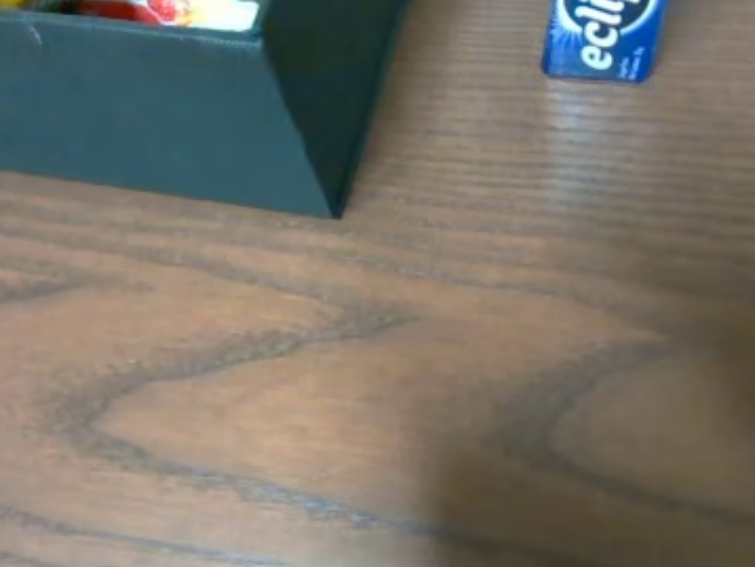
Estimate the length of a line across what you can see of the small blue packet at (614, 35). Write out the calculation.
True size ~ 3.5 cm
Opposite edges: (548, 31), (656, 38)
Apparent size = sqrt((656 - 548)**2 + (38 - 31)**2) = 108 px
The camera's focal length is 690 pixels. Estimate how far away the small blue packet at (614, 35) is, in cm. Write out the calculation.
Distance = focal length * true size / apparent size = 690 * 3.5 / 108 = 22.4 cm
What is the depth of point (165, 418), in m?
0.209
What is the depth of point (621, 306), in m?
0.213
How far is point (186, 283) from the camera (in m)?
0.224
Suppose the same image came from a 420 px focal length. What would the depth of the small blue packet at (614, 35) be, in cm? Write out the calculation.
Distance = focal length * true size / apparent size = 420 * 3.5 / 108 = 13.6 cm
